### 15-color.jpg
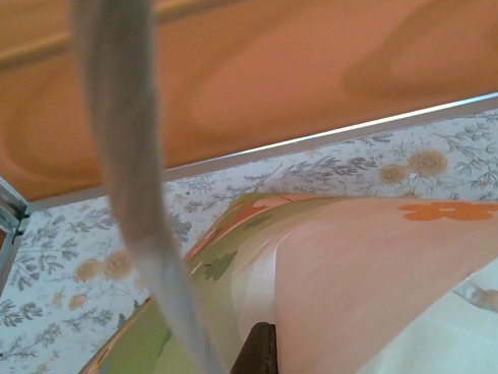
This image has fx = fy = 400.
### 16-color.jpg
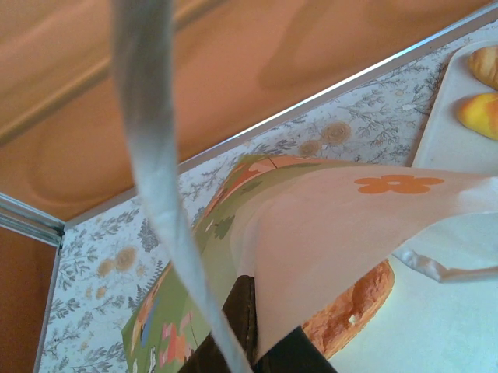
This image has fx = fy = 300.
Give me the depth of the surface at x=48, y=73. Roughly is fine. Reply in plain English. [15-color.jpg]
The scene depth at the surface at x=48, y=73 is 448 millimetres.
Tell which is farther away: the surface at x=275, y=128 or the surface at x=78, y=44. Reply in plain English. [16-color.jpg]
Between the surface at x=78, y=44 and the surface at x=275, y=128, the one that lies farther from the camera is the surface at x=275, y=128.
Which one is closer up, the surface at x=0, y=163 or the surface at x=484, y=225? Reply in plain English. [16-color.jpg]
Looking at the surface at x=0, y=163 and the surface at x=484, y=225, the camera sits closer to the surface at x=484, y=225.
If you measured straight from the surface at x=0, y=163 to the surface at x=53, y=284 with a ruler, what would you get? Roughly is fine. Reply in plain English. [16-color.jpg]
The direct distance between the surface at x=0, y=163 and the surface at x=53, y=284 works out to 213 millimetres.
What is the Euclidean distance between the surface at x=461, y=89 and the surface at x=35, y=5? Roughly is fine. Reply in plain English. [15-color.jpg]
The direct distance between the surface at x=461, y=89 and the surface at x=35, y=5 works out to 477 millimetres.
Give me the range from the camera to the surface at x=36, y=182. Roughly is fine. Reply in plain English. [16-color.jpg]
The distance from the camera to the surface at x=36, y=182 is 515 millimetres.
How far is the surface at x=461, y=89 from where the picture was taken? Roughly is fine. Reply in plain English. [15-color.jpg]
The scene depth at the surface at x=461, y=89 is 483 millimetres.
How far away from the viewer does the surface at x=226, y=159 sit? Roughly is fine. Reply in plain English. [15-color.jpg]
Relative to the camera, the surface at x=226, y=159 sits at a depth of 519 millimetres.
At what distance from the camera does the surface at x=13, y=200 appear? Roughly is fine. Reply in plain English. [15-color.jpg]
The z-distance from the camera to the surface at x=13, y=200 is 577 millimetres.
